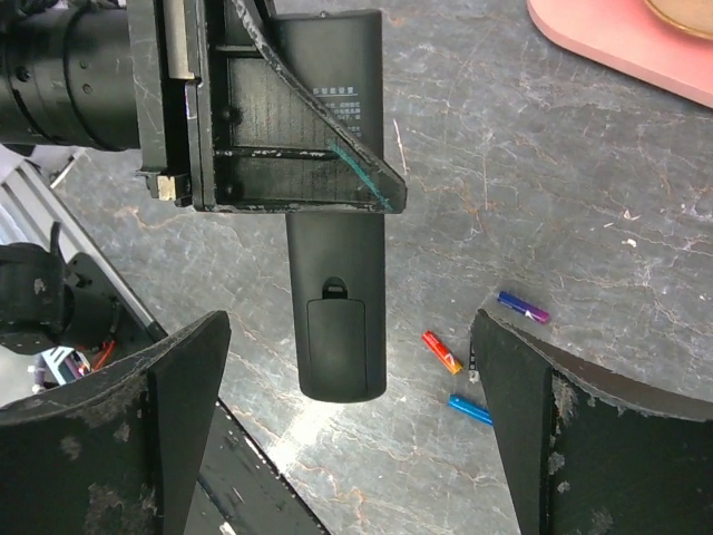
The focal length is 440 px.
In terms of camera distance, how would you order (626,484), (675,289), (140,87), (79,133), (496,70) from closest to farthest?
(626,484), (140,87), (79,133), (675,289), (496,70)

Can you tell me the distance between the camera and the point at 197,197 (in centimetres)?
17.2

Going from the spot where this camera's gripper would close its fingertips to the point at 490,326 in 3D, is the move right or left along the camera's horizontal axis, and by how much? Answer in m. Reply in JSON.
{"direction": "right", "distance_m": 0.044}

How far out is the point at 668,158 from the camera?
0.373m

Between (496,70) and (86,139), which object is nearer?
(86,139)

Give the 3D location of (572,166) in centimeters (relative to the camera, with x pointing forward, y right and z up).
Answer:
(39.5, 19.9, 9.3)

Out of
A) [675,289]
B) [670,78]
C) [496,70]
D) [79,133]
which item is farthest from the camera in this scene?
[496,70]

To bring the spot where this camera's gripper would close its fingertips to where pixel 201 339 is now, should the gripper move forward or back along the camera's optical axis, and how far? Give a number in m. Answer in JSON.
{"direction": "back", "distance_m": 0.024}

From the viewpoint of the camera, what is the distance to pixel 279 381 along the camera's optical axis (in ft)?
1.360

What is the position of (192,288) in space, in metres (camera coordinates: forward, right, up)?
(0.474, -0.177, -0.022)

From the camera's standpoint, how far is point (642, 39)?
1.252ft

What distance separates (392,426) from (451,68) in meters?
0.367

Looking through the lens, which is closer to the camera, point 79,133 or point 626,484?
point 626,484

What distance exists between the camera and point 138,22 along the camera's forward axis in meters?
0.150

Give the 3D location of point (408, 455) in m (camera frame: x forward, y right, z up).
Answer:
(0.363, 0.045, -0.157)

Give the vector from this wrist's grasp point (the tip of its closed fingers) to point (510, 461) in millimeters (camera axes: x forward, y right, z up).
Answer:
(-33, 44, -34)

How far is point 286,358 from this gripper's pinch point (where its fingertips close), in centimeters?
28.6

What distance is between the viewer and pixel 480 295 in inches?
15.15

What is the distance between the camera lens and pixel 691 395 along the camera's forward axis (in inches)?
12.61

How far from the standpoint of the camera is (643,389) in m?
0.083

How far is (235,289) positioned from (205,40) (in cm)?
32.7

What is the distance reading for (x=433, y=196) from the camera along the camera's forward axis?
0.425m

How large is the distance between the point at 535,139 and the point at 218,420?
1.331 feet

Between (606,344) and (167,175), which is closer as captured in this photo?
(167,175)

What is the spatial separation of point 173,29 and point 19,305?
0.316m

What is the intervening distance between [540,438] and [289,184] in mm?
133

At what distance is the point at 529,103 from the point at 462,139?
0.240ft
